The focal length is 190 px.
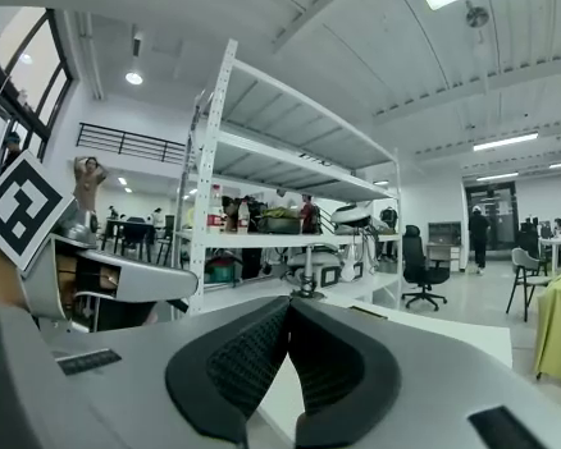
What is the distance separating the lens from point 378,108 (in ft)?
7.707

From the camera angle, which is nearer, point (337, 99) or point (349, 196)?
point (349, 196)

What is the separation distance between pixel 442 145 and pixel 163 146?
732.8 cm

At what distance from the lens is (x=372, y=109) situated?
240.7cm

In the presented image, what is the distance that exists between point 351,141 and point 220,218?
50.73 inches

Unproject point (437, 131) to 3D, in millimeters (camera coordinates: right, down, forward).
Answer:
(2838, -1620, 2615)

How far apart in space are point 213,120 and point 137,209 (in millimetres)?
5694

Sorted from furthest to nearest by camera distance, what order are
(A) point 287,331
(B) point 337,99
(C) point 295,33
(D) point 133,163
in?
(D) point 133,163 > (B) point 337,99 > (C) point 295,33 > (A) point 287,331

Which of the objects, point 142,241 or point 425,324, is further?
point 142,241

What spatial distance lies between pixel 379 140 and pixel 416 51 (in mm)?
2109

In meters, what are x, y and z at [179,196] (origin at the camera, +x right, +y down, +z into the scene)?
(-0.625, -0.164, 1.121)

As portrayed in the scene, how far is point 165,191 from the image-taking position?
210.73 inches

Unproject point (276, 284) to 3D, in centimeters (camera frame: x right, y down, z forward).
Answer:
(-3.4, 43.3, 137.7)

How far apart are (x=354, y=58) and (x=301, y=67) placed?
1.995 ft

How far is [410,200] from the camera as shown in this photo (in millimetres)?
4502

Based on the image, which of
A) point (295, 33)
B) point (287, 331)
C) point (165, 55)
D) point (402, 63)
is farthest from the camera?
point (165, 55)

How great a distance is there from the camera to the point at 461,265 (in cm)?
356.3

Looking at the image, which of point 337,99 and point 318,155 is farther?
point 337,99

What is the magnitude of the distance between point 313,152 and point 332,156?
0.730 ft

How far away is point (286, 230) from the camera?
132.2 centimetres

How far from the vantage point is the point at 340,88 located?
6.829 ft

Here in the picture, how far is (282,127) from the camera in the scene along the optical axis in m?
1.369

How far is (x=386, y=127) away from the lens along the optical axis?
281.1cm
